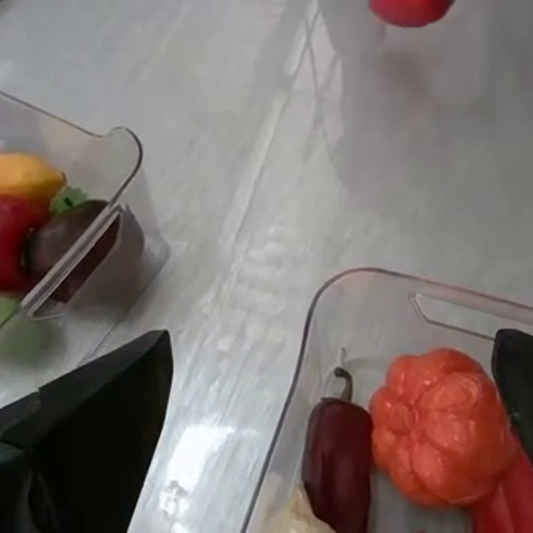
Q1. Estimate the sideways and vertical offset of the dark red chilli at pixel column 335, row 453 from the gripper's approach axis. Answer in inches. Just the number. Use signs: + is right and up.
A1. (0.6, -5.5)

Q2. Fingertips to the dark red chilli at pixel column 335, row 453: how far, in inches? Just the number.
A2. 7.5

